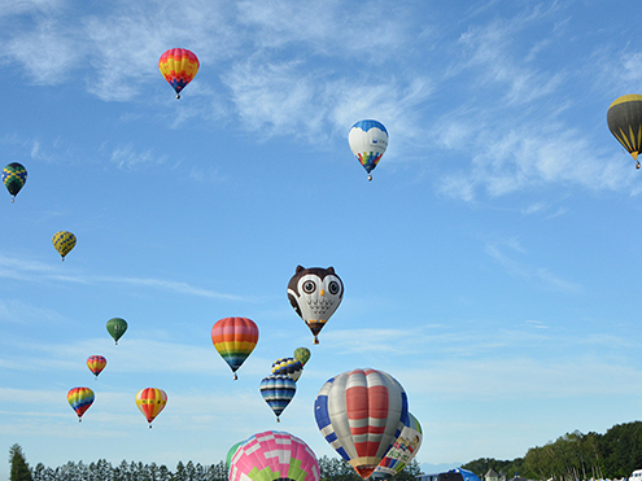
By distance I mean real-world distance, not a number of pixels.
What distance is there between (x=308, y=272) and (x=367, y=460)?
45.2 ft

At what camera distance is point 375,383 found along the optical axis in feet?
152

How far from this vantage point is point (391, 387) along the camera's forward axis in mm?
46632

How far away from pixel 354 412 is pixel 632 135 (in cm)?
2320

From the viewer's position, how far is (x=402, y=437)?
65522 millimetres

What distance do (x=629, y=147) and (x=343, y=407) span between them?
76.3 feet

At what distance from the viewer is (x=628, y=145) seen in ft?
125

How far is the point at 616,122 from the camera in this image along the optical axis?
38345mm

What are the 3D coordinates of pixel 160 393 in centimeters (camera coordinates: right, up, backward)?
(-1525, -1462, -7123)

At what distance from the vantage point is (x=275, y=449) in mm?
61512

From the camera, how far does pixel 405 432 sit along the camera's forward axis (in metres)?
65.9

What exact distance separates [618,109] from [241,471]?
41.8m

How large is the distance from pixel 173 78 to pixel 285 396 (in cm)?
3394

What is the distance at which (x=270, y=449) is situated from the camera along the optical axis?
61.5 meters

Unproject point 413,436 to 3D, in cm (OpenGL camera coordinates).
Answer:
(866, -1833, -6762)

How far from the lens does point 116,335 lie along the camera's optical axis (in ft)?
239

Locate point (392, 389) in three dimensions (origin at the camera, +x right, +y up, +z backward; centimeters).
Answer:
(462, -959, -4653)
